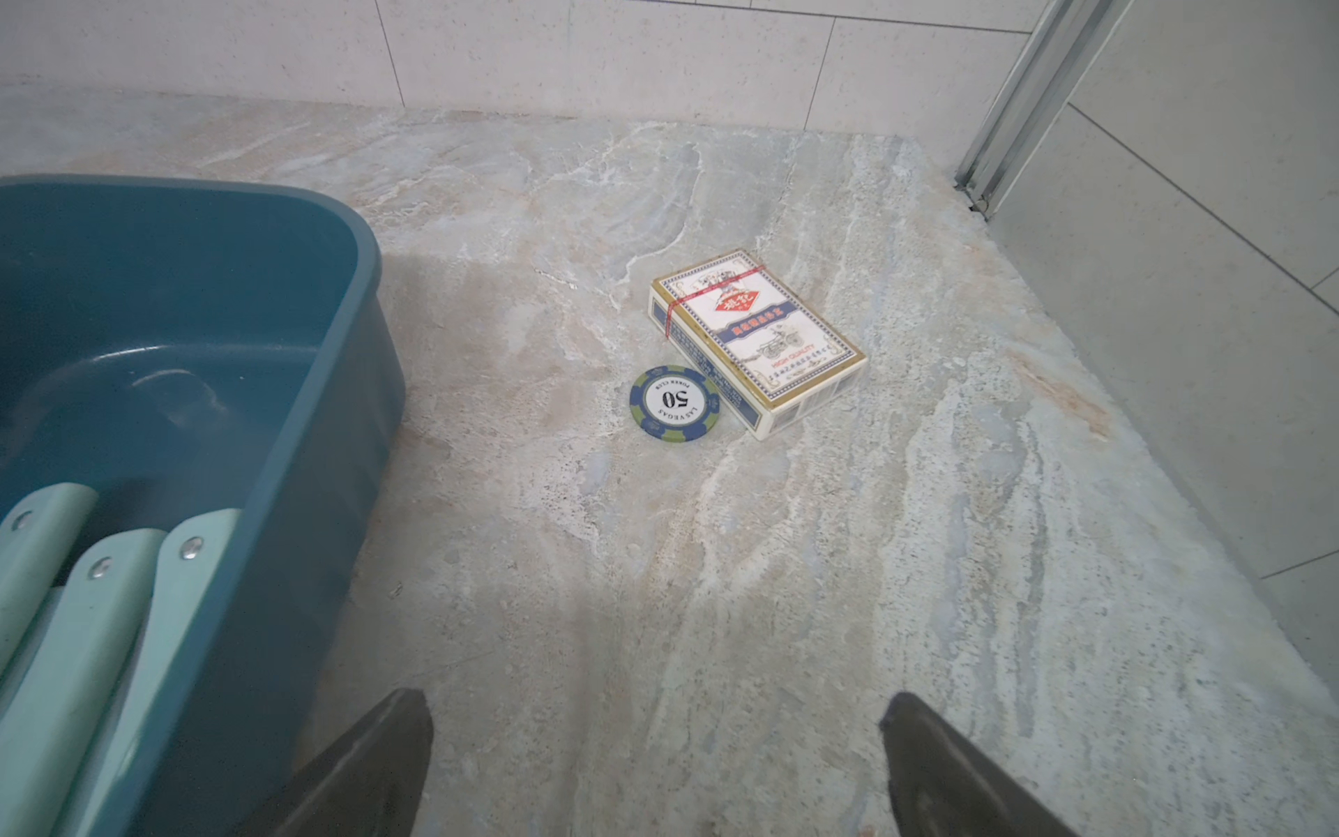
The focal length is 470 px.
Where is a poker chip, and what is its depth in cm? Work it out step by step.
Pixel: (671, 399)
Edge pixels: (629, 399), (719, 408)
Apparent size = sqrt((719 - 629)^2 + (408 - 399)^2) = 90 px
True size ≈ 4.0 cm
Depth = focal length * true size / apparent size = 470 * 4.0 / 90 = 20.9 cm
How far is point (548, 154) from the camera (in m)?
0.331
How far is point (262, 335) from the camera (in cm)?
20.2
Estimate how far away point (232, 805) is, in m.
0.102
